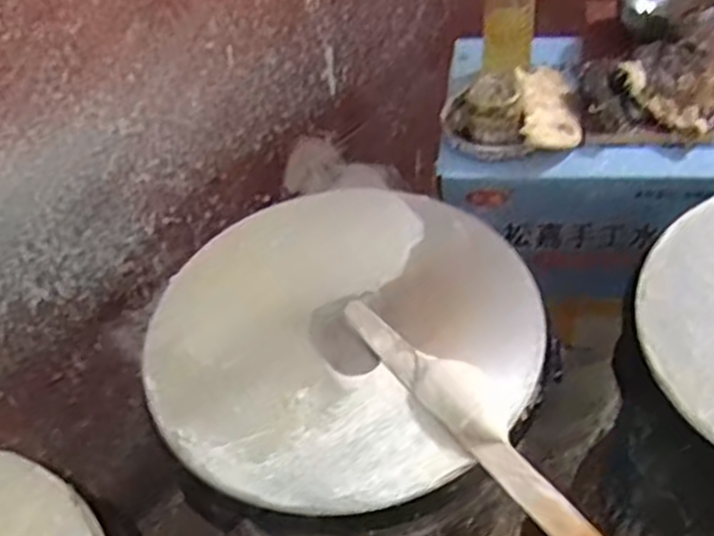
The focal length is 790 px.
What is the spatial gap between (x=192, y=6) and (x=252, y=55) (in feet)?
0.450

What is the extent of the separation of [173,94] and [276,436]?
2.019 ft

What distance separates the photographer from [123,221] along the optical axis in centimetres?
119.9

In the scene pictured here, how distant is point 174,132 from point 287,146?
24.2 centimetres

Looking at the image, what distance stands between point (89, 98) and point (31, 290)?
27.3 centimetres

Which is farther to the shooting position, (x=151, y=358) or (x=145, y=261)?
(x=145, y=261)

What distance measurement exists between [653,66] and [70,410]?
3.276ft

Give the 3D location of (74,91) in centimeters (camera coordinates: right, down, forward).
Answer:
(-34.1, -21.0, 104.4)

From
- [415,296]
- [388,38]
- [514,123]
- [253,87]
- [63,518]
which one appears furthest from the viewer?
[388,38]

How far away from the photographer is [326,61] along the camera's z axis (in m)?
1.360

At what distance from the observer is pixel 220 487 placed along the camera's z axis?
2.266ft

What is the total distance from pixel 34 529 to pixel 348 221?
42.2 cm

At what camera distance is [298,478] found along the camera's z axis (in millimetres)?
682

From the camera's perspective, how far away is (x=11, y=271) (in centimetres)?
109.6

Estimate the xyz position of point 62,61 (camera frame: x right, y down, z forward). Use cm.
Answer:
(-34.3, -23.8, 101.4)

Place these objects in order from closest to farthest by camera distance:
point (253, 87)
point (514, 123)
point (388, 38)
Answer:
1. point (514, 123)
2. point (253, 87)
3. point (388, 38)

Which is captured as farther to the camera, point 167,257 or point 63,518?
point 167,257

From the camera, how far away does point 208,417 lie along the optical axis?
0.735m

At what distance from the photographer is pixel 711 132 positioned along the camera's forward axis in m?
0.975

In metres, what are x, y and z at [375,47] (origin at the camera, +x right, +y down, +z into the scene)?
(0.038, -0.379, 1.447)

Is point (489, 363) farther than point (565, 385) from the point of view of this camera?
No

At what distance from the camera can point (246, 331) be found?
2.579 feet

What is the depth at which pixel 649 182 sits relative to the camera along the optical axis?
3.204 feet
